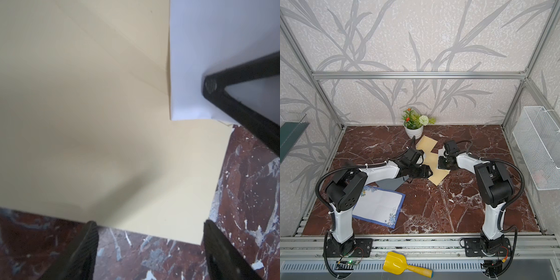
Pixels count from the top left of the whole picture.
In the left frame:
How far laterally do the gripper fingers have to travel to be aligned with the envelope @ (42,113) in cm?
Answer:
For the envelope @ (42,113): 5.8 cm left.
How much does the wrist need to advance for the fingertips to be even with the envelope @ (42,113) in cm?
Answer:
2.2 cm more.
